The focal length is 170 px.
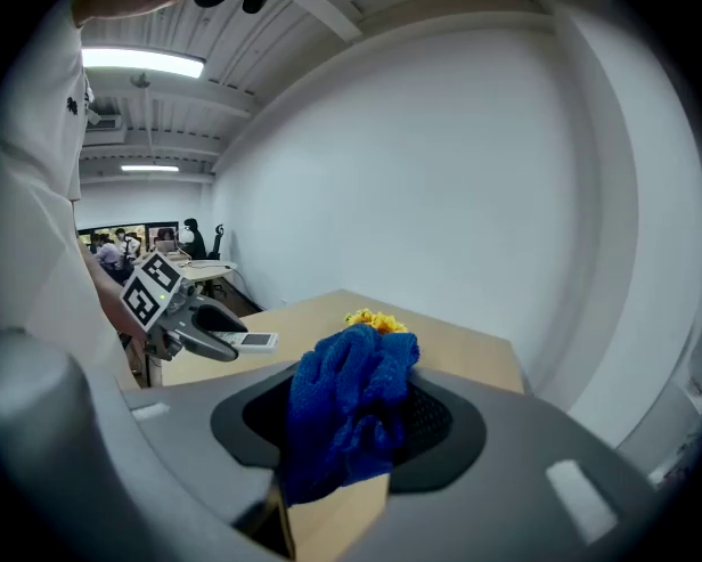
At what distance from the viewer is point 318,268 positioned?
4.210ft

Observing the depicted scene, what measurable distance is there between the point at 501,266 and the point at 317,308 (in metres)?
0.867

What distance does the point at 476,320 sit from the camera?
27.32 inches

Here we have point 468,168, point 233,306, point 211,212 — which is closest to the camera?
point 468,168

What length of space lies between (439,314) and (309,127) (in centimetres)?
165.9

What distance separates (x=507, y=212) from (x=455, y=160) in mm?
334

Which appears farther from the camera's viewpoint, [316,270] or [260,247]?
[260,247]

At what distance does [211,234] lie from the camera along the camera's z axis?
3388 millimetres

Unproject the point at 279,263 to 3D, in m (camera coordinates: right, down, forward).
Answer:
(-0.698, -0.168, 1.613)

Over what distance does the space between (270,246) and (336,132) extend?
3.986 feet

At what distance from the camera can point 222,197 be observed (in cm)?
261.0

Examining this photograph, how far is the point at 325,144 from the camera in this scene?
1.048 metres

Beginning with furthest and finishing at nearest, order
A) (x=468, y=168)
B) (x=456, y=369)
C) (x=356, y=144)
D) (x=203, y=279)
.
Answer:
(x=203, y=279)
(x=356, y=144)
(x=468, y=168)
(x=456, y=369)

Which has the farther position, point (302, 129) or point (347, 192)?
point (302, 129)

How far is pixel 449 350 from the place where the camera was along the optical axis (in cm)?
55.2

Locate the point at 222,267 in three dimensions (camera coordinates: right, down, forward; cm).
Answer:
(-122.0, -13.0, 142.1)

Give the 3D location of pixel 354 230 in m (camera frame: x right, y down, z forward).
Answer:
(0.024, -0.309, 1.033)

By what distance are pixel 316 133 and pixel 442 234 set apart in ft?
3.956

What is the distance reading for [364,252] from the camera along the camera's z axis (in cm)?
101.9

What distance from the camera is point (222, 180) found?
2.565 metres

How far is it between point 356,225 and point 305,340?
733 mm

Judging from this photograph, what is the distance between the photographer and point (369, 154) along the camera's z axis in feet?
2.866
